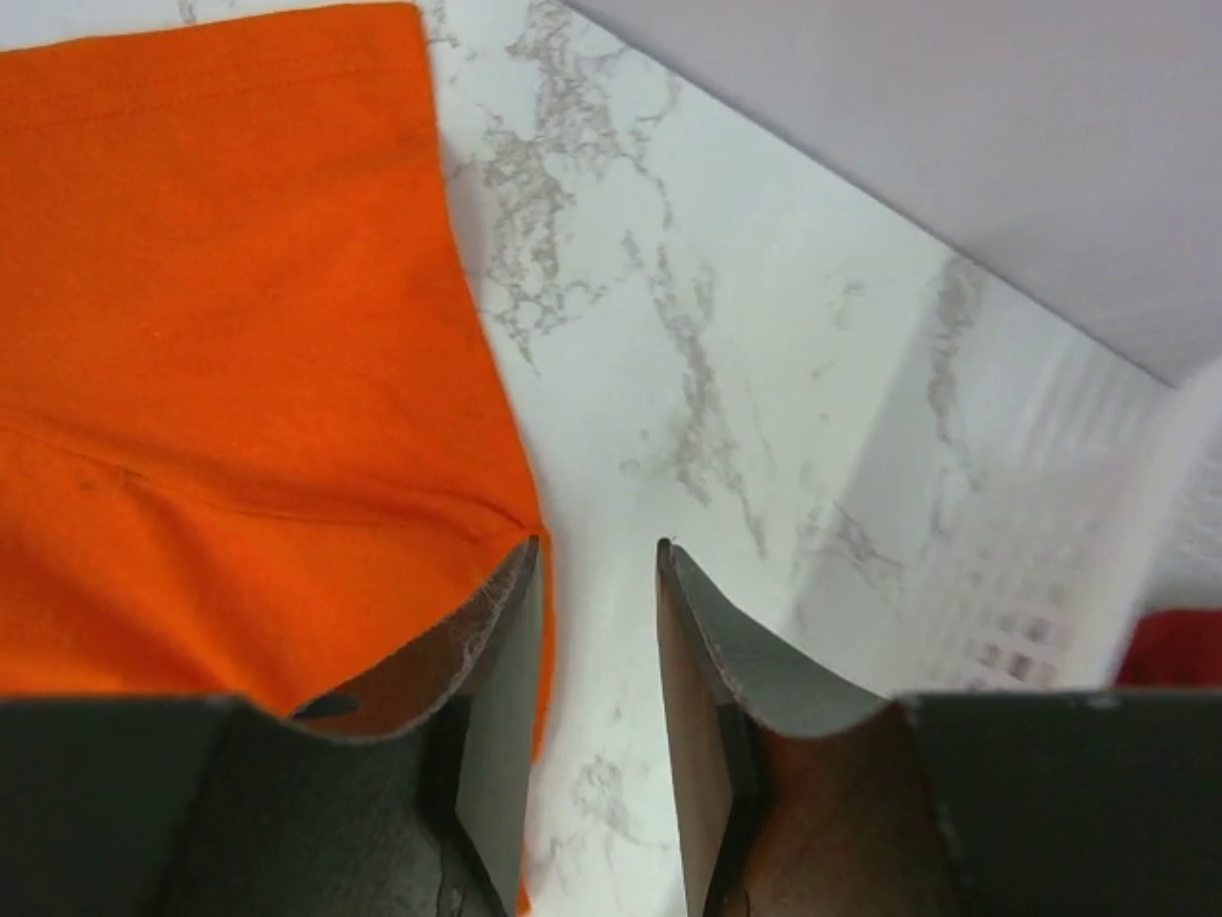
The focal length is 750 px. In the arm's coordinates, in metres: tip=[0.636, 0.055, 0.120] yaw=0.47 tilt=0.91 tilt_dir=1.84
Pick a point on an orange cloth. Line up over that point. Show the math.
Orange cloth: pixel (264, 472)
Spot straight below the gripper: (527, 530)
Offset right in the image ≈ -0.078 m
Offset up in the image ≈ 0.018 m
Image right, in the arm's axes = (cos(yaw), sin(yaw)) = (cos(0.47), sin(0.47)) = (0.892, 0.453)
Image up, in the arm's axes = (-sin(yaw), cos(yaw)) = (-0.453, 0.892)
Move = offset right × image right + offset up × image up = -0.078 × (0.892, 0.453) + 0.018 × (-0.453, 0.892) = (-0.078, -0.019) m
New position = tip + move = (0.636, 0.055) + (-0.078, -0.019) = (0.558, 0.036) m
Distance to move = √((-0.078)² + (-0.019)²) = 0.080 m
Lined up before moving (within 0.02 m)? 0.080 ≥ 0.02, so no
